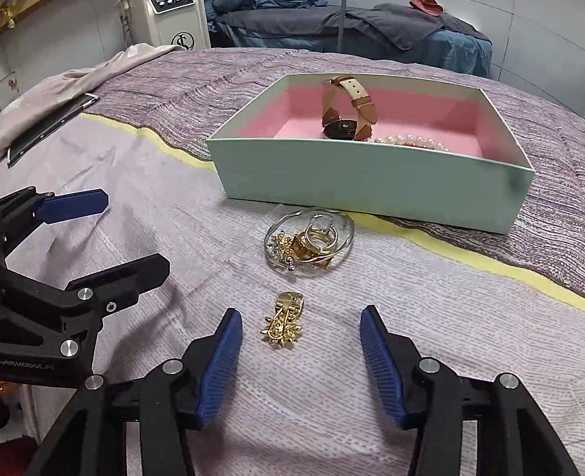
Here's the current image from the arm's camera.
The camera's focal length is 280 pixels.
### Distance of point [302, 457] from the lens? Answer in millimeters. Write numbers in words.
seventy-nine millimetres

### Where along the depth axis is point [246, 141], counting from the camera? Answer in millimeters. Write numbers in words.
one hundred fifty-nine millimetres

### What's the camera's distance to point [229, 129]? Answer in millimeters. Write numbers in words.
one hundred eighty-nine millimetres

### Depth to point [99, 122], please. Answer in millimeters. Write numbers in words.
three hundred forty millimetres

### need distance point [229, 129] to point [99, 122]
Answer in millimeters. Write numbers in words.
three hundred seventeen millimetres

### What is the distance between the camera and point [288, 92]? Answer in millimeters. Write numbers in words.
two hundred sixty-six millimetres

